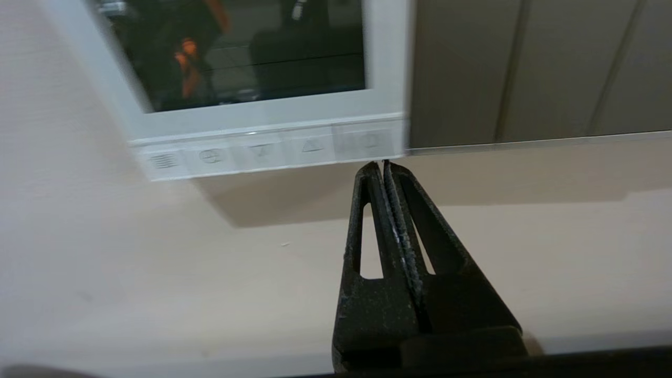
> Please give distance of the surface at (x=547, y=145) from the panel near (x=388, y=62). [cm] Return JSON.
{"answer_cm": 5.9}
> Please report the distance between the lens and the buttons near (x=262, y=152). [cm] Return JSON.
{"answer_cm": 10.5}
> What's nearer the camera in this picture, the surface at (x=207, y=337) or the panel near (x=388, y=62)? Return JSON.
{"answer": "panel near (x=388, y=62)"}
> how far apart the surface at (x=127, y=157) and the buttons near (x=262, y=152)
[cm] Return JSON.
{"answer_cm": 5.8}
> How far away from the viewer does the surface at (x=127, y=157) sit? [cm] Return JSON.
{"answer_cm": 12.5}
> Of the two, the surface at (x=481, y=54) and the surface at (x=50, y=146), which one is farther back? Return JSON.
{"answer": "surface at (x=50, y=146)"}
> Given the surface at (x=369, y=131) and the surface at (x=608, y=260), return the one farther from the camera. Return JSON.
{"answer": "surface at (x=608, y=260)"}
